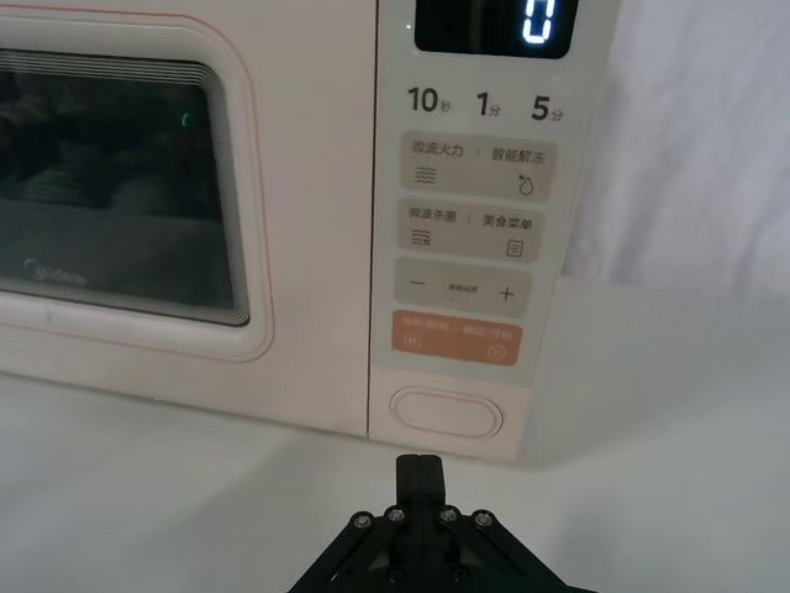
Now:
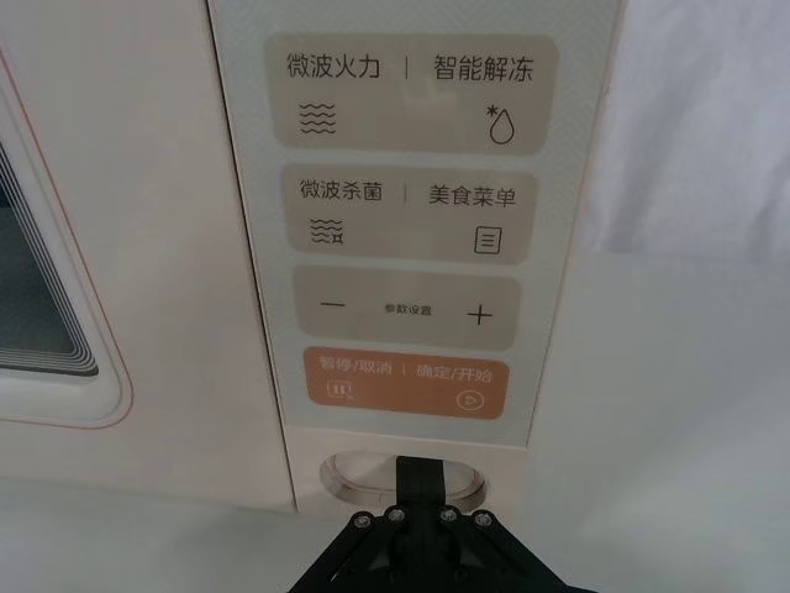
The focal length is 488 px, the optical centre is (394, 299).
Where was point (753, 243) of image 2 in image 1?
[736, 283]
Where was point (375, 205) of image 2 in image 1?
[451, 224]
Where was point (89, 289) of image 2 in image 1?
[260, 265]
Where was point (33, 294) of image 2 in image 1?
[220, 267]
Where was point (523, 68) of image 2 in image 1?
[539, 157]
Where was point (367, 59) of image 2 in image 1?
[456, 146]
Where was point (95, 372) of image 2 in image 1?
[247, 322]
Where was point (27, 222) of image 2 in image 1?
[232, 221]
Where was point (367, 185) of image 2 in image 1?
[447, 212]
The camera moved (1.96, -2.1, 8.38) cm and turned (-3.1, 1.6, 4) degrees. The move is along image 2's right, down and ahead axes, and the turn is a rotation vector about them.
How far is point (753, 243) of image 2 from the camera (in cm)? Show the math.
Match in image 1: (736, 283)
Lens distortion: small
Without the rotation = (736, 283) rotated by (3.1, -1.6, -4) degrees = (715, 234)
Shift in x = 715 - 753 = -38 px
Pixels from centre = 715 - 394 = 321 px
Depth = (focal length * move right - pixels from centre * move ahead) / shift = (488 * 1.96 - 321 * 8.38) / (-38) = (956.48 - 2689.98) / (-38) = -1733.5 / (-38) = 45.6 cm
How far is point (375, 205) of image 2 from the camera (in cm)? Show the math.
Match in image 1: (451, 224)
Lens distortion: small
Without the rotation = (451, 224) rotated by (3.1, -1.6, -4) degrees = (431, 194)
Shift in x = 431 - 375 = 56 px
Pixels from centre = 431 - 394 = 37 px
Depth = (focal length * move right - pixels from centre * move ahead) / shift = (488 * 1.96 - 37 * 8.38) / 56 = (956.48 - 310.06) / 56 = 646.42 / 56 = 11.5 cm
